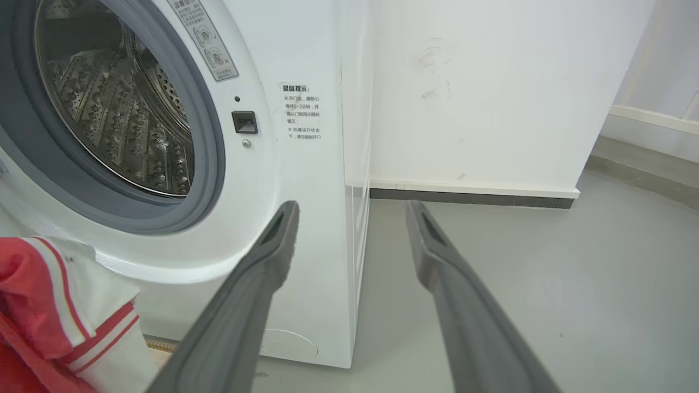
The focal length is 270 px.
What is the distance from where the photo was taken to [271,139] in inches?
10.37

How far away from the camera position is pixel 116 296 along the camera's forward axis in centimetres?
22.6

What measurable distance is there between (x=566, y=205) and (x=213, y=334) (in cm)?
114.6

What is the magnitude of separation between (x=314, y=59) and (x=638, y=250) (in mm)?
1039

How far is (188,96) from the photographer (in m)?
0.254

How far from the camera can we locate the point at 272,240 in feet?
0.296

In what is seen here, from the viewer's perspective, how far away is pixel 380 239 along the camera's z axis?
2.708 feet

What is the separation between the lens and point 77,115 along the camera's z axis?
0.510 m

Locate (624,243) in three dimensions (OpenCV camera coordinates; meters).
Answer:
(0.820, 0.147, 0.754)

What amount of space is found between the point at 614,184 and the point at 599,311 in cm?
71.4

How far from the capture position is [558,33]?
0.650 metres

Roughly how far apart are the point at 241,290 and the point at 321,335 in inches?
16.43

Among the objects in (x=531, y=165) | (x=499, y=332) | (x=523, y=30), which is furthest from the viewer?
(x=531, y=165)

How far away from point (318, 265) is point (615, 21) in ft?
2.990

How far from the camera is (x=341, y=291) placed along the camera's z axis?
36.3 centimetres

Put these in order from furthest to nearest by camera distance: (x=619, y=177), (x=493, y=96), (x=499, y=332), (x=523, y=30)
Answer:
(x=619, y=177), (x=493, y=96), (x=523, y=30), (x=499, y=332)

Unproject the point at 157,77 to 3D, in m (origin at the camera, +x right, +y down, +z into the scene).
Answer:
(-0.477, -0.290, 0.656)

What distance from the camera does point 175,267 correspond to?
0.413 metres

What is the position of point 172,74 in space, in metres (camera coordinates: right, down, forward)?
(-0.162, -0.110, 0.244)

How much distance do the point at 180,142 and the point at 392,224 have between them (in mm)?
658

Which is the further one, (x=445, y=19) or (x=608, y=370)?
(x=445, y=19)

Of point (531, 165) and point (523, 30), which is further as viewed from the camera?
point (531, 165)

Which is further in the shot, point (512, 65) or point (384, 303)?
point (512, 65)
